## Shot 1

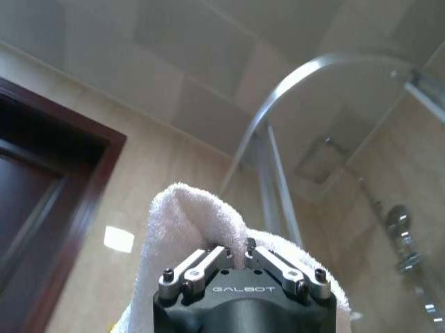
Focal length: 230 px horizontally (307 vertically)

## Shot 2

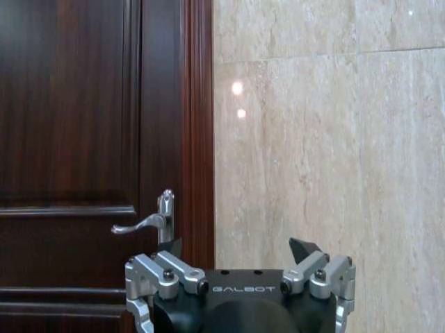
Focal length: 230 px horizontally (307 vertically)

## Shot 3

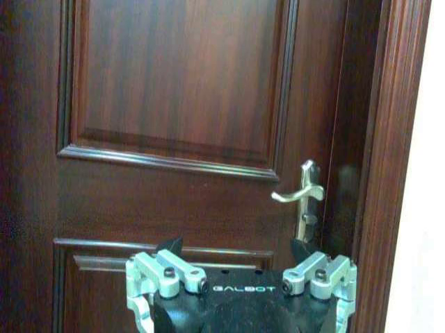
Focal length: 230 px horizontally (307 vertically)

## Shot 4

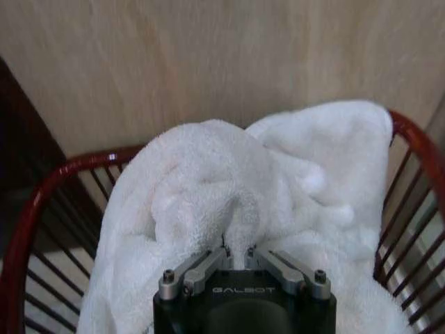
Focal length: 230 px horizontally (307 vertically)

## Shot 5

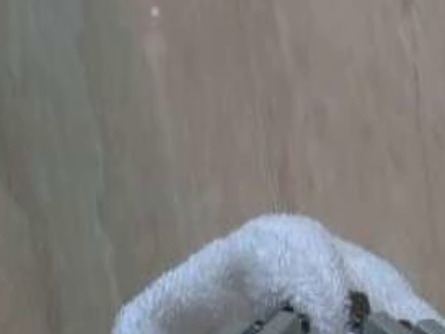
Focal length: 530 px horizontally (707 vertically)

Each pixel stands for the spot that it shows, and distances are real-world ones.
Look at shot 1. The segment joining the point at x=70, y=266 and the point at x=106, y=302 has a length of 15.8 centimeters.
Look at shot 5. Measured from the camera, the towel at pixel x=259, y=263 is 18.7 centimeters away.
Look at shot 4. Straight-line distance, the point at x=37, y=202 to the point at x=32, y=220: 1.6 centimeters.
